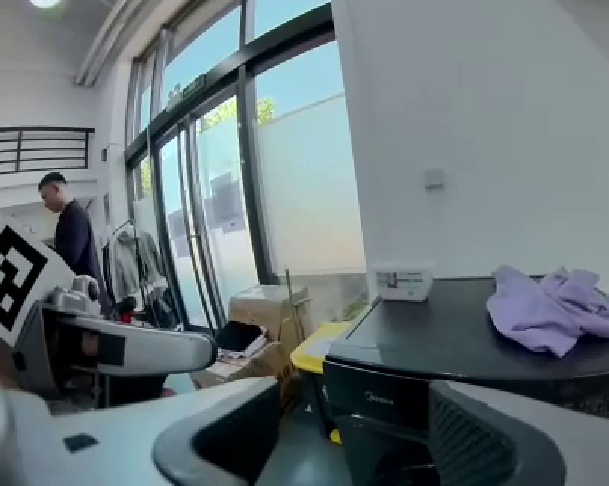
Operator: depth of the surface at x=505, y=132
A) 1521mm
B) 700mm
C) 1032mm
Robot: B) 700mm
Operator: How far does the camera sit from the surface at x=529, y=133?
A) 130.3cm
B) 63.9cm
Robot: B) 63.9cm
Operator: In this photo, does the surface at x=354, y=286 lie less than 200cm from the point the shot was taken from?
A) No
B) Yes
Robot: B) Yes
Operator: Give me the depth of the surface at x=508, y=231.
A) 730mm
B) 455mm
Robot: A) 730mm
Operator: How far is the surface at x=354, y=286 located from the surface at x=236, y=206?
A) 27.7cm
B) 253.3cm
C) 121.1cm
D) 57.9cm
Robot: C) 121.1cm
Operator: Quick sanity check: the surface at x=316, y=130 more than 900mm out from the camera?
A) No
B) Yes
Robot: B) Yes
